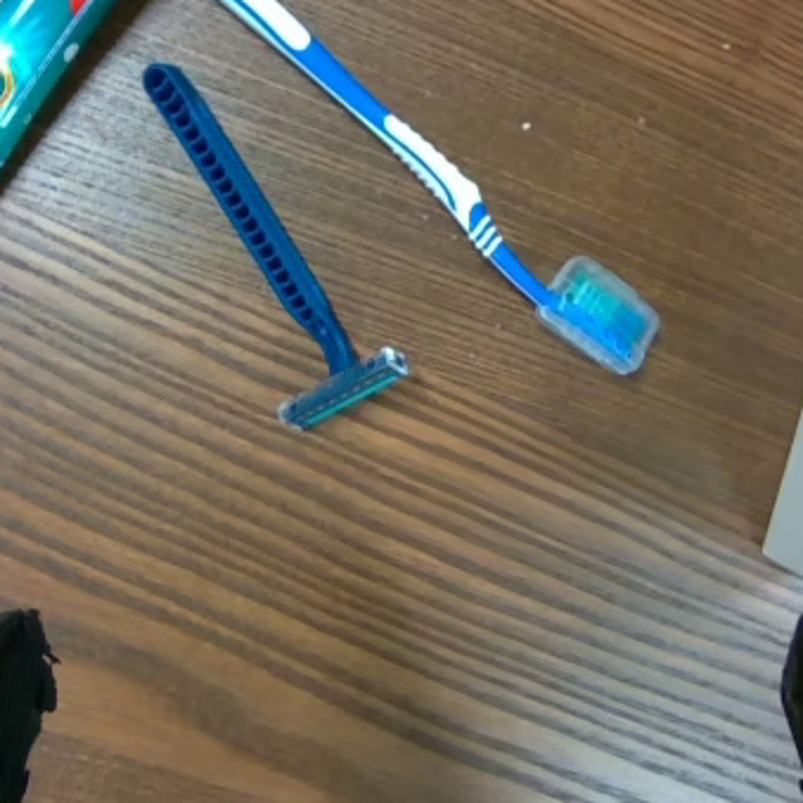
For the blue razor near [358, 377] to have a larger x coordinate than the blue-white toothbrush near [590, 306], which way must the x-axis increase across the image: right or left? left
Suppose someone exchanges the positions of the blue-white toothbrush near [590, 306] and the blue razor near [358, 377]; where would the blue-white toothbrush near [590, 306] sit relative to the blue razor near [358, 377] in the photo, left or right? left
